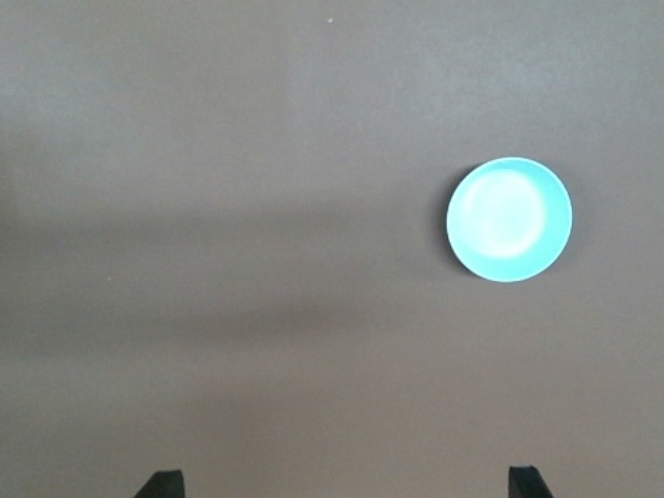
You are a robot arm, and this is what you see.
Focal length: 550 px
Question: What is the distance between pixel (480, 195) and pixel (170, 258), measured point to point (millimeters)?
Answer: around 333 mm

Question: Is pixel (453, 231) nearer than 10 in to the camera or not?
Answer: no

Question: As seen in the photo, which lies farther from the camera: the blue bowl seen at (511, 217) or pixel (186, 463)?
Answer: pixel (186, 463)

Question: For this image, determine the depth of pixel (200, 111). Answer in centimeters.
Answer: around 56.8 cm

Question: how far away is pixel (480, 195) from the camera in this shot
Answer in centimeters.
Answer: around 55.3 cm

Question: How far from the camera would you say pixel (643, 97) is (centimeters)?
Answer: around 51.6 cm

